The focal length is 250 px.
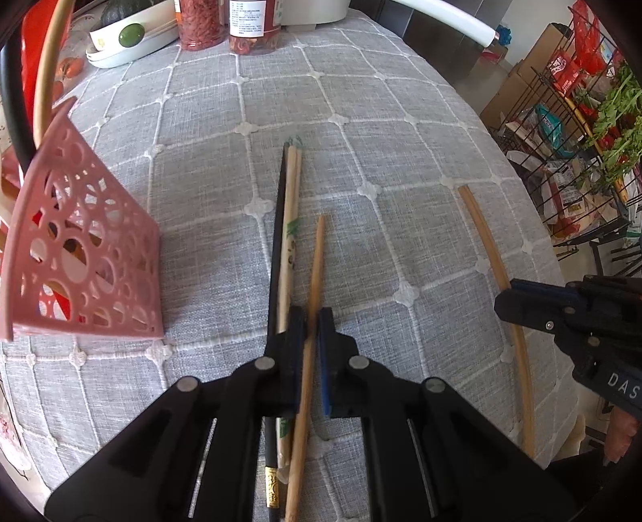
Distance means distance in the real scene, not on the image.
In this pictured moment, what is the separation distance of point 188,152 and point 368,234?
13.5cm

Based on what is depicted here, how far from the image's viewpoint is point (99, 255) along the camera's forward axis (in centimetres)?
6.5

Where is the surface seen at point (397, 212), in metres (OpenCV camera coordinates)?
(0.050, -0.031, 0.154)

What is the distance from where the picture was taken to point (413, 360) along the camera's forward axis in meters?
0.13

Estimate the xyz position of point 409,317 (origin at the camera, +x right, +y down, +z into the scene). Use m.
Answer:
(0.051, 0.032, 0.134)

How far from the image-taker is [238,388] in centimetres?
6.5

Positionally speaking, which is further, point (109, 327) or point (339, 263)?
point (339, 263)

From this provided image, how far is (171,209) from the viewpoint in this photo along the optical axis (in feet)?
0.43

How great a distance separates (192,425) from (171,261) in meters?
0.10

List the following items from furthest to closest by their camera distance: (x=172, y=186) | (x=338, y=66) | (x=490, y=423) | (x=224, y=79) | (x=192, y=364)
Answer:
(x=338, y=66) → (x=224, y=79) → (x=172, y=186) → (x=192, y=364) → (x=490, y=423)

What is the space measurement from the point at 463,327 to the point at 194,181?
19.6 cm

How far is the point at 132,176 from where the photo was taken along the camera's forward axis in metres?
0.13

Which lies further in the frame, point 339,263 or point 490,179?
point 490,179

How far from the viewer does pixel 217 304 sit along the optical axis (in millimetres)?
121

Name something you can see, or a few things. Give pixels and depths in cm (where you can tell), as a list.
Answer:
- single wooden chopstick (316, 257): 13.4 cm
- pink perforated holder (79, 257)
- black chopstick (277, 249): 13.1 cm

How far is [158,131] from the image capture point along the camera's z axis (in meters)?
0.14

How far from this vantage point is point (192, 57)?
0.18 meters

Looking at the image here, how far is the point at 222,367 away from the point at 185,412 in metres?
0.06
